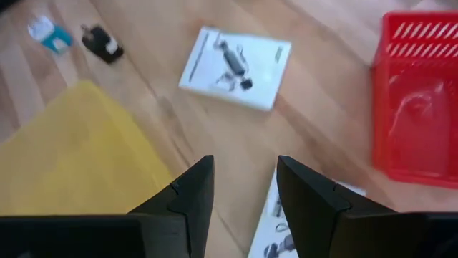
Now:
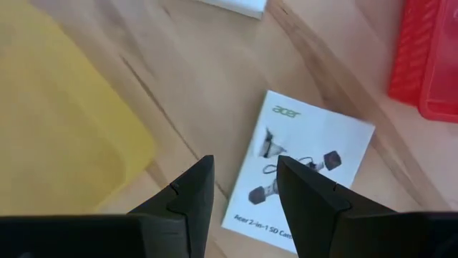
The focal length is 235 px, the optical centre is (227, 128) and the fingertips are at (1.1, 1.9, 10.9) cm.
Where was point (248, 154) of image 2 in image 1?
[263, 214]
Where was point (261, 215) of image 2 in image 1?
out of view
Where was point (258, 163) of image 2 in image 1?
[271, 222]
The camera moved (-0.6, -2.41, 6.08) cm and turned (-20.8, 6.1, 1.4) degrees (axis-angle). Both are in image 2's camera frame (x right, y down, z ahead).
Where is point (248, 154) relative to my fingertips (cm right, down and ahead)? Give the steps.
Same point in image 1: (263, 214)
Lens distortion: small
Without the rotation = (263, 214) rotated by (20.8, -6.1, -1.4) degrees = (237, 124)
Shift in y = 124 − 154 = -30 px
Pixels from centre = 124 − 128 = -4 px
Depth = (focal length × move down − pixels from centre × move ahead) ÷ shift = (235 × (-2.41) − (-4) × 6.08) ÷ (-30) = (-566.35 − (-24.32)) ÷ (-30) = -542.03 ÷ (-30) = 18.1 cm
Right of the camera = (x − centre x) × depth ÷ focal length = (248 − 227) × 18.1 ÷ 235 = 1.6 cm
Down from the camera = (y − centre y) × depth ÷ focal length = (154 − 128) × 18.1 ÷ 235 = 2.0 cm
From the fingertips = (right, down, depth) − fingertips = (1.6, 2.0, 18.1) − (1.1, 1.9, 10.9) = (0.5, 0.1, 7.2) cm
If I closed now, would that point be between the fingertips? no
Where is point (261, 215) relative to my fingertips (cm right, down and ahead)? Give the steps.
Same point in image 1: out of view, so can't triangulate
Depth ≈ 19.1 cm
Right of the camera = (x − centre x) × depth ÷ focal length = (261 − 227) × 19.1 ÷ 235 = 2.8 cm
Down from the camera = (y − centre y) × depth ÷ focal length = (215 − 128) × 19.1 ÷ 235 = 7.1 cm
From the fingertips = (right, down, depth) − fingertips = (2.8, 7.1, 19.1) − (1.1, 1.9, 10.9) = (1.7, 5.2, 8.2) cm
If I closed now, would that point be between the fingertips? no
